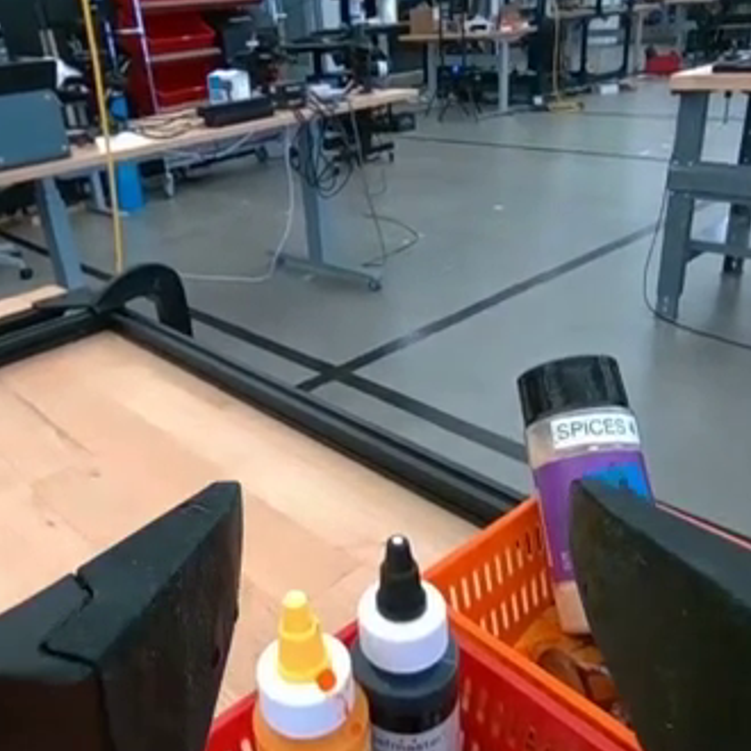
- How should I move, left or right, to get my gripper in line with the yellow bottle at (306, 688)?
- left
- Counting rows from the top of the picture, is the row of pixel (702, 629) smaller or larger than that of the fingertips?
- larger
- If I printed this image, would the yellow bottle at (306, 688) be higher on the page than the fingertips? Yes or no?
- no
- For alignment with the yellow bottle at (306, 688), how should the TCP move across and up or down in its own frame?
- left by 18 millimetres; down by 92 millimetres
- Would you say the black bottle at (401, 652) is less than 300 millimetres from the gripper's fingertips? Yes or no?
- yes
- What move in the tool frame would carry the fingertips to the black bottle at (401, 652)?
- right by 10 millimetres; down by 92 millimetres; forward by 77 millimetres
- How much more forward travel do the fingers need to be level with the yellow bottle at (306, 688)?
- 62 millimetres
